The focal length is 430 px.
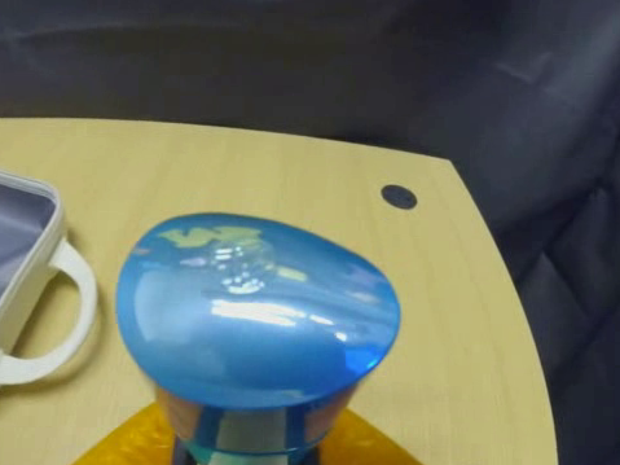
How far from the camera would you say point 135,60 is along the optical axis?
590 millimetres

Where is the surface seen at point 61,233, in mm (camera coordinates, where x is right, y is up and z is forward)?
(-242, 1, 367)

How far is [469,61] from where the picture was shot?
611 mm

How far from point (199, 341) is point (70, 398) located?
31.5 cm

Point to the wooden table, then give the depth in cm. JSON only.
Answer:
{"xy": [449, 365], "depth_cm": 38.9}

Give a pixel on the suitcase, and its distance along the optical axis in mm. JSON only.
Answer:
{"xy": [1, 352], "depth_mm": 272}

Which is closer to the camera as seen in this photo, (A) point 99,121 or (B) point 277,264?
(B) point 277,264

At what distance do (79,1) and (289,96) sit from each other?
0.391m

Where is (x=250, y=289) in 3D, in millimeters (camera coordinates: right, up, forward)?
(-10, -11, 70)

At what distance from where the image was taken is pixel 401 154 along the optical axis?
2.365ft

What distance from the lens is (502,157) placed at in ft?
2.491

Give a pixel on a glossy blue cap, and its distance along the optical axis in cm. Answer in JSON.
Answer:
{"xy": [255, 315], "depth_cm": 6.7}

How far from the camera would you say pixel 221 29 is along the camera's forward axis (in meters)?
0.555

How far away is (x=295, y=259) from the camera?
77 mm

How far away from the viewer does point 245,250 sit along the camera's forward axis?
77 mm

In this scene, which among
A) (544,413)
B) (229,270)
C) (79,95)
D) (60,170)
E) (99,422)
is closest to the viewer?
(229,270)

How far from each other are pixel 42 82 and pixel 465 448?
2.848 ft

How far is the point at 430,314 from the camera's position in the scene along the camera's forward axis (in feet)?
1.442

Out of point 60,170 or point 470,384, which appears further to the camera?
point 60,170

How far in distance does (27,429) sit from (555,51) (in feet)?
3.063
